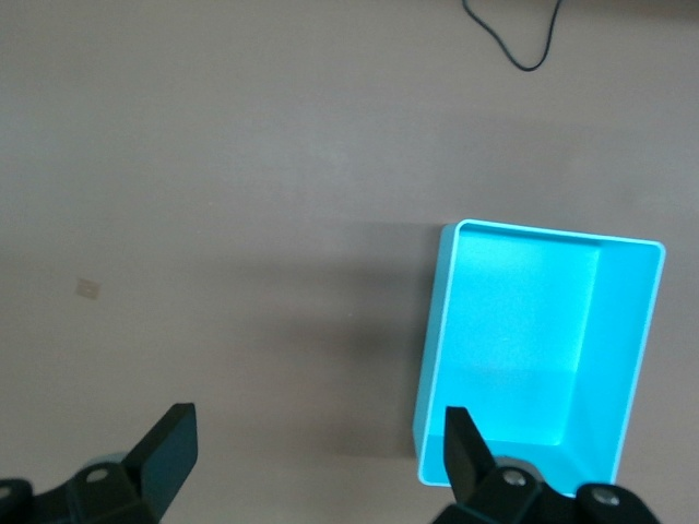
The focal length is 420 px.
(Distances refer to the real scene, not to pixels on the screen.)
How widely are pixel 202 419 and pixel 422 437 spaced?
1.005ft

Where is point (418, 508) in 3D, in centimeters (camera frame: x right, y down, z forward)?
(9.8, 36.0, 61.8)

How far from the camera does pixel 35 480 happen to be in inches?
23.54

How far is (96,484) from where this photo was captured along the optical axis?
103mm

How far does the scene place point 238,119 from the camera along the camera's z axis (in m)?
0.54

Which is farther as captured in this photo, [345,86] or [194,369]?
[194,369]

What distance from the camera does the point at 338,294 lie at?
0.57 m

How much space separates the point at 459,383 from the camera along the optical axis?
59.4cm

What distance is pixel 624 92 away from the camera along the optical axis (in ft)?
1.79

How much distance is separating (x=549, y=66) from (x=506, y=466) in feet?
1.88

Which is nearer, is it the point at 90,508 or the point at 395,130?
the point at 90,508

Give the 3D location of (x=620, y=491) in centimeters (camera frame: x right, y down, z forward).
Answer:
(6.2, 5.3, 9.7)

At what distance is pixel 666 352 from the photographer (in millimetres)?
595

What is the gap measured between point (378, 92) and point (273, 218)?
21.2 cm

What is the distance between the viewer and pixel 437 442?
0.59 m

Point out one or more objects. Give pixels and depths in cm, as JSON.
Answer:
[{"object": "cyan bin", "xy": [535, 349], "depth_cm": 59.0}]

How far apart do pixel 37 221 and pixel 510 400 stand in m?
0.69
